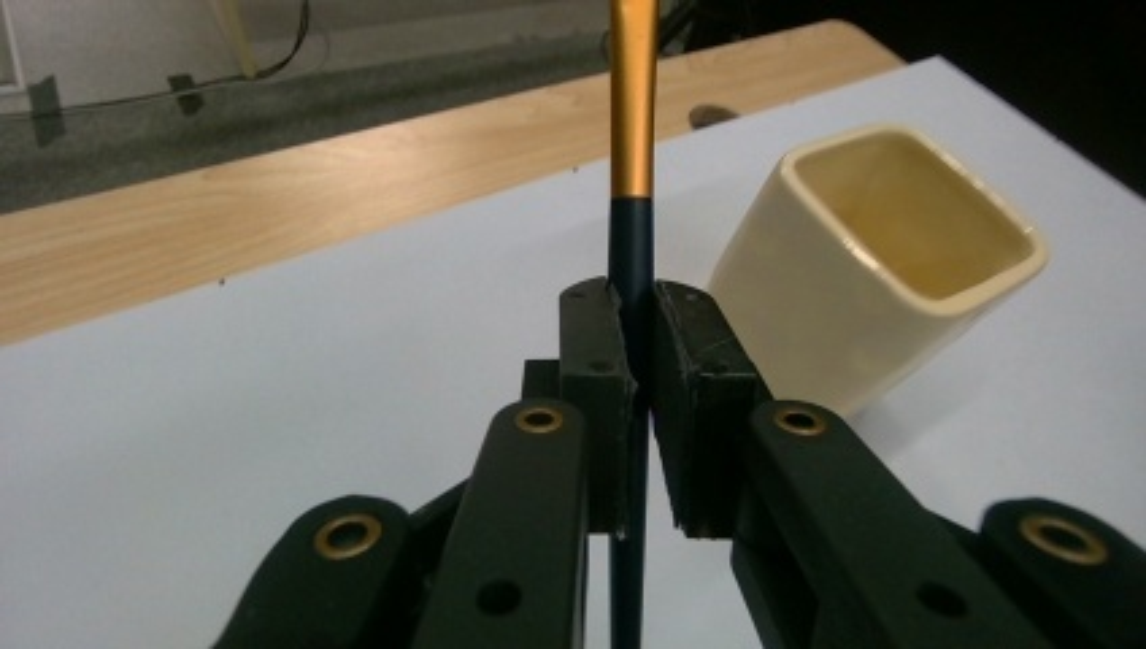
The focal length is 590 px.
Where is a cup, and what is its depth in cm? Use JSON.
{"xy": [836, 317], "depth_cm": 20.7}
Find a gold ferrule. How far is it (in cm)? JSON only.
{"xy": [633, 125], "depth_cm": 9.0}
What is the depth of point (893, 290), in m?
0.19
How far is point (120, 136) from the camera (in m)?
1.28
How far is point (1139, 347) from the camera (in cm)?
35.5
